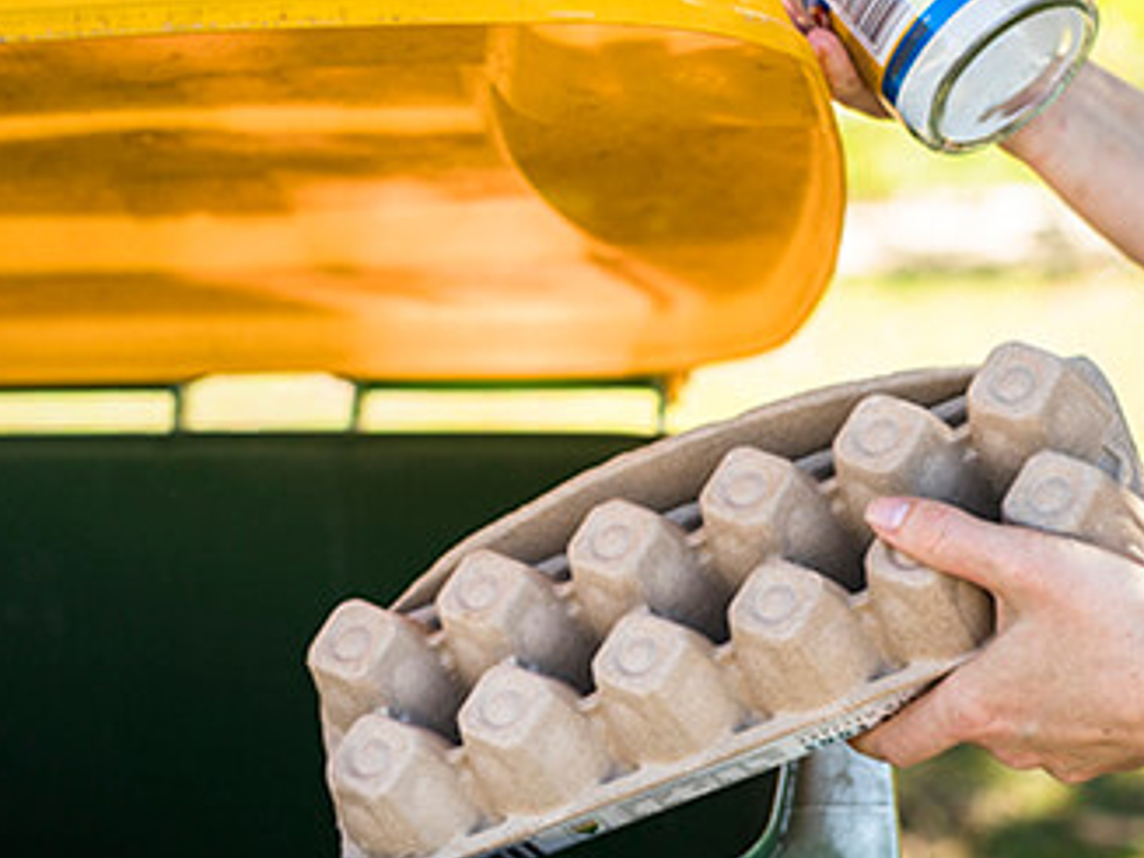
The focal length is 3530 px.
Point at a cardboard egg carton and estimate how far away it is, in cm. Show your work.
Pixel: (701, 611)
Edge pixels: (330, 786), (1121, 414)
Apparent span = sqrt((1121 - 330)^2 + (786 - 414)^2) = 874 px
True span: about 27.0 cm
Distance from the camera = focal length * true span / apparent span = 3530 * 27.0 / 874 = 109.1 cm
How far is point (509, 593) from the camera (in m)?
1.108
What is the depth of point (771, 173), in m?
1.320
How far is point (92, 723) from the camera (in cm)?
149.2
